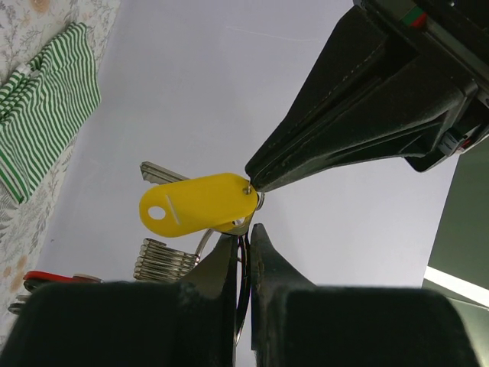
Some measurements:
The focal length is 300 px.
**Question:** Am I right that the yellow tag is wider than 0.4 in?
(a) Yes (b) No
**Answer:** (a) Yes

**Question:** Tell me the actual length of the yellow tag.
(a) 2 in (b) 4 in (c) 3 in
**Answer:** (a) 2 in

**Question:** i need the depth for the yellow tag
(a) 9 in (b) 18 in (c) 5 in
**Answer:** (c) 5 in

